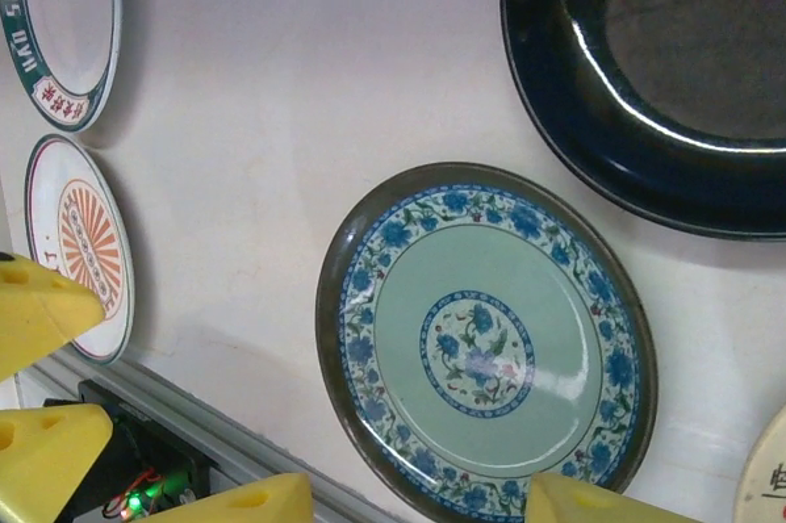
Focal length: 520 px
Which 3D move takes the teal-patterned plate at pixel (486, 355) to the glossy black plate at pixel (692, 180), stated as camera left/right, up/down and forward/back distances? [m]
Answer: Right 0.048 m, up 0.054 m, back 0.066 m
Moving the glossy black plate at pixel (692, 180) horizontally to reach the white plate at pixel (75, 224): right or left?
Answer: Left
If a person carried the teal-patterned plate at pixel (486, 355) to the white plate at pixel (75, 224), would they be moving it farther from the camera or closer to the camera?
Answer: Farther
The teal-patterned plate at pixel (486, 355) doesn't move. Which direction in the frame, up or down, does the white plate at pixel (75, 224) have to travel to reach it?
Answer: Down
